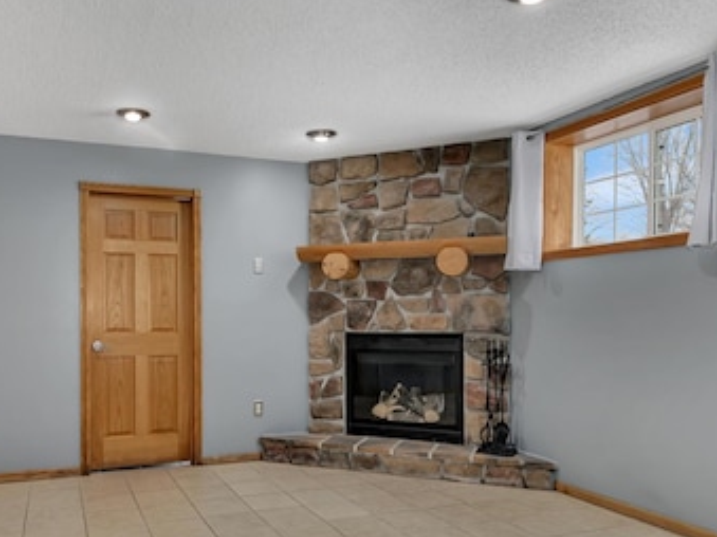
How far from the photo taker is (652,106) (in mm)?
3588

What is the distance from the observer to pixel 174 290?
4411 mm

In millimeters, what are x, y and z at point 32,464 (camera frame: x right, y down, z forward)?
(-2210, 1327, 3774)

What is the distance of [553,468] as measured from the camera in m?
3.98

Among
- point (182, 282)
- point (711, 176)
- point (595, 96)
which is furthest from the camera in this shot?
point (182, 282)

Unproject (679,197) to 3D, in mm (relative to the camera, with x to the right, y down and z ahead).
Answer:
(1709, -364, 3624)

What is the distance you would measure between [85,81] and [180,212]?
149 centimetres

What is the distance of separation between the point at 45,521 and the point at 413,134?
3.32m

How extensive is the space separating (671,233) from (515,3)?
157cm

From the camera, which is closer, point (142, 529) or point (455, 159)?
point (142, 529)

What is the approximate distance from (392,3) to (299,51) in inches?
21.9

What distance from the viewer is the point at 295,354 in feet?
15.5

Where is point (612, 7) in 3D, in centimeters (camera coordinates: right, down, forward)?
(99, -103, 270)

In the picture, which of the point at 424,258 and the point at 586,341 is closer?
the point at 586,341

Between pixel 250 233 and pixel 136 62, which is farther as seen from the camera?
pixel 250 233

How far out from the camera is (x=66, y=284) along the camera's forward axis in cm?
399

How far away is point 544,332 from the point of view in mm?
4196

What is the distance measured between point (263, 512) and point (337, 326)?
1763 millimetres

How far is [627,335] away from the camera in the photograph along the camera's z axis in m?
3.63

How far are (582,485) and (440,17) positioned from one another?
9.24ft

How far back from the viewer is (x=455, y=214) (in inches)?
180

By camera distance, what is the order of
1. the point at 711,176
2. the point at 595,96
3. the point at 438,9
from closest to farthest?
the point at 438,9, the point at 711,176, the point at 595,96

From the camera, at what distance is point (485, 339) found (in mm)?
4497
